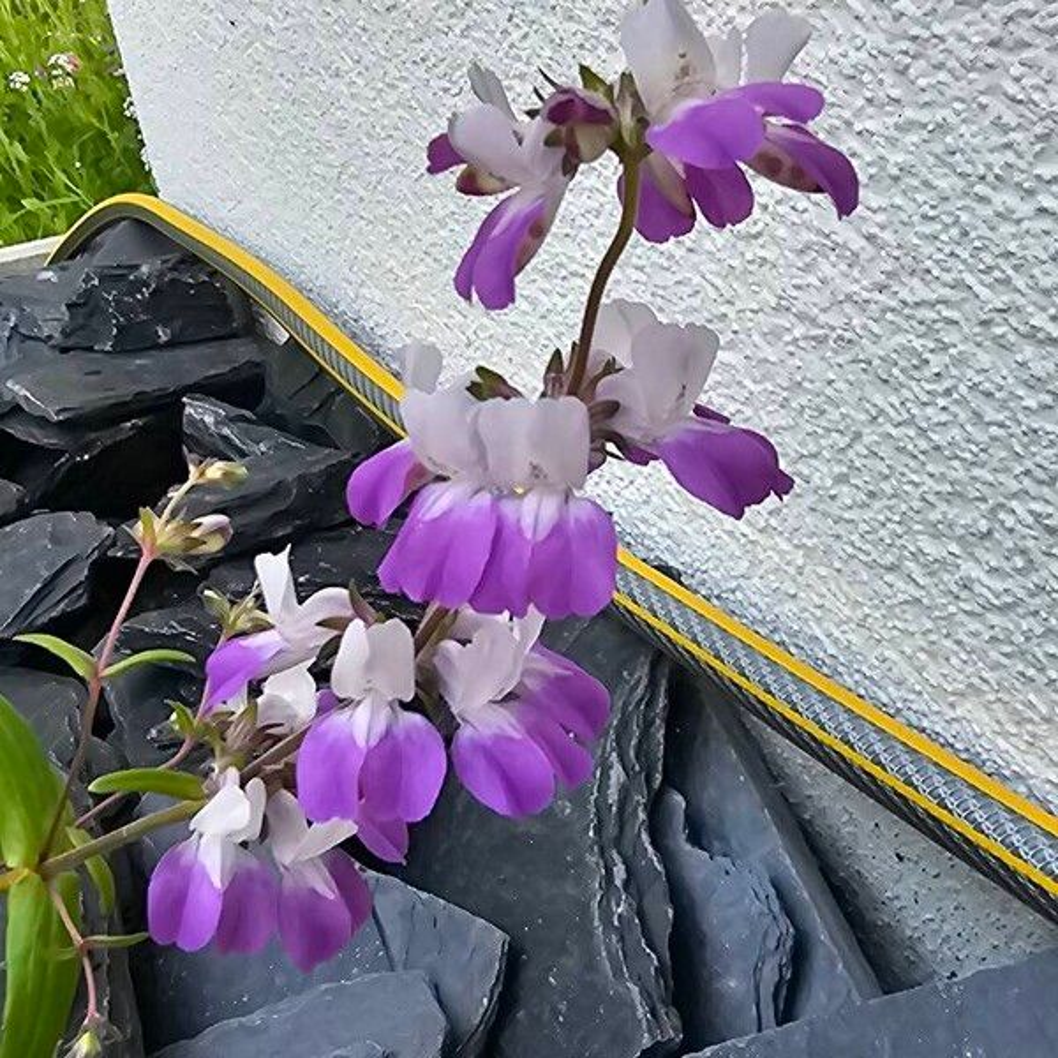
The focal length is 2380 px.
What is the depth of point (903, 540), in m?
0.513
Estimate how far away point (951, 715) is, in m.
0.516
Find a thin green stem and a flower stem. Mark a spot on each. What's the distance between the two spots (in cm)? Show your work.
Thin green stem: pixel (605, 274), depth ~ 31.5 cm
Flower stem: pixel (97, 695), depth ~ 40.6 cm
Difference in the image plane ~ 10.4 cm
Depth difference = 40.6 - 31.5 = 9.1 cm
Total distance = sqrt(difference in the image plane**2 + depth difference**2) = sqrt(10.4**2 + 9.1**2) = 13.8 cm
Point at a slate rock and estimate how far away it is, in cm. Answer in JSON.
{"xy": [757, 847], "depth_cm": 56.0}
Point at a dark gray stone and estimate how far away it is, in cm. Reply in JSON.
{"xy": [369, 951], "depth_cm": 54.3}
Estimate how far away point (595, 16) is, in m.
0.552
